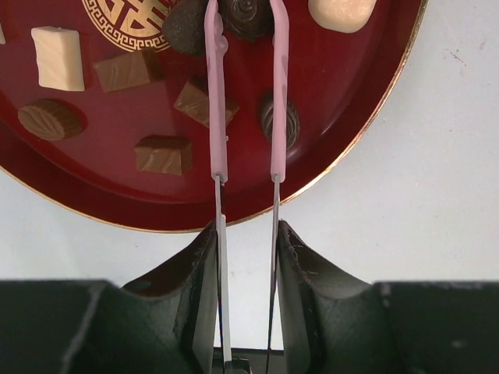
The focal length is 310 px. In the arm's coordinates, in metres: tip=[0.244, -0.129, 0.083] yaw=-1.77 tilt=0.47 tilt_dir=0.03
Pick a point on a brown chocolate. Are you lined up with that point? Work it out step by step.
Brown chocolate: at (45, 117)
Going straight down, the gripper lands at: (260, 175)
Gap right in the picture: about -0.139 m
Gap up in the picture: about 0.041 m
Picture right, in the arm's axes = (cos(yaw), sin(yaw)) = (cos(-1.77), sin(-1.77)) = (-0.198, -0.980)
Picture up, in the arm's axes = (-sin(yaw), cos(yaw)) = (0.980, -0.198)
Move = gap right * picture right + gap up * picture up = -0.139 * (-0.198, -0.980) + 0.041 * (0.980, -0.198) = (0.068, 0.128) m
Goal = tip + move = (0.244, -0.129) + (0.068, 0.128) = (0.312, -0.001) m
Length of the move = sqrt(0.068^2 + 0.128^2) = 0.145 m
Lined up (within 0.02 m)? 0.145 >= 0.02, so no
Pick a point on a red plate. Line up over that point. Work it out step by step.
Red plate: at (344, 74)
Going straight down, the gripper lands at: (260, 175)
Gap right in the picture: about 0.049 m
Gap up in the picture: about 0.066 m
Picture right, in the arm's axes = (cos(yaw), sin(yaw)) = (cos(-1.77), sin(-1.77)) = (-0.198, -0.980)
Picture up, in the arm's axes = (-sin(yaw), cos(yaw)) = (0.980, -0.198)
Move = gap right * picture right + gap up * picture up = 0.049 * (-0.198, -0.980) + 0.066 * (0.980, -0.198) = (0.055, -0.061) m
Goal = tip + move = (0.244, -0.129) + (0.055, -0.061) = (0.299, -0.190) m
Length of the move = sqrt(0.055^2 + (-0.061)^2) = 0.082 m
Lined up before moving (within 0.02 m)? 0.082 >= 0.02, so no
